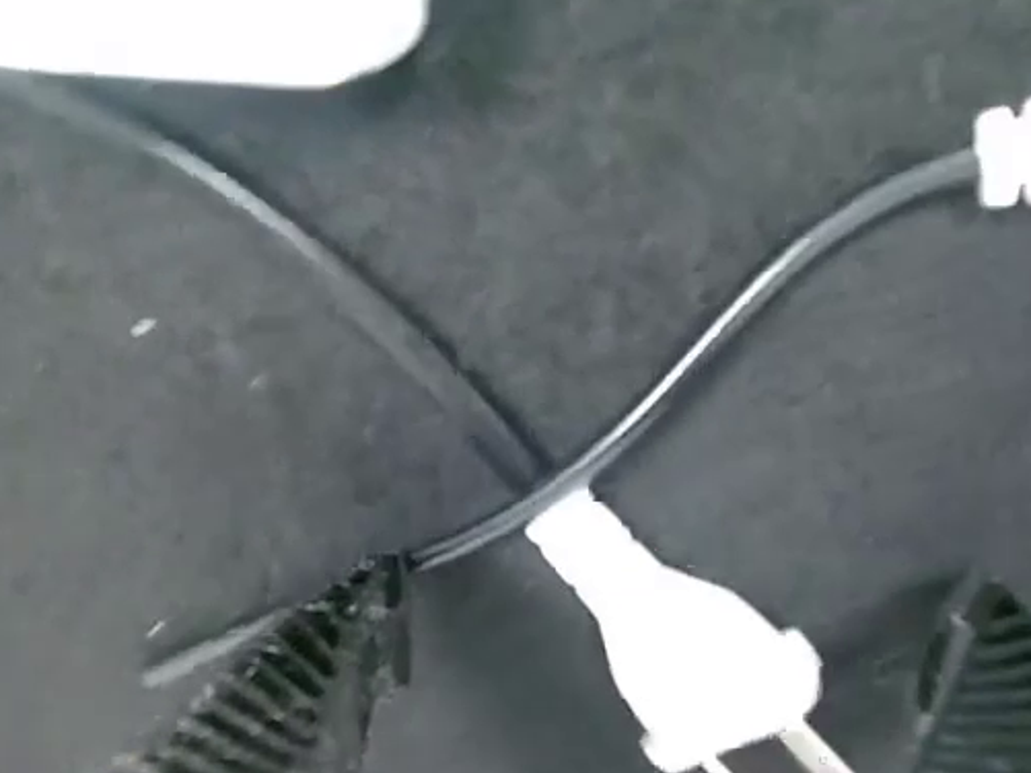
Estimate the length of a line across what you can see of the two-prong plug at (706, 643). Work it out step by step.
Physical span ≈ 2.2 cm
Edges: (617, 691), (761, 614)
Span in pixels = √((761 − 617)² + (691 − 614)²) = 163 px
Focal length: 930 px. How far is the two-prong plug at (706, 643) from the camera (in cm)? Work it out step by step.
Depth = focal length × physical span / span in pixels = 930 × 2.2 / 163 = 12.6 cm
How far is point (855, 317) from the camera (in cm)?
10.2
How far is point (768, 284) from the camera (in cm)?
10.1
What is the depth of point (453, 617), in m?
0.129
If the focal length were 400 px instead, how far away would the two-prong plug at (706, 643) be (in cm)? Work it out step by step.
Depth = focal length × physical span / span in pixels = 400 × 2.2 / 163 = 5.4 cm
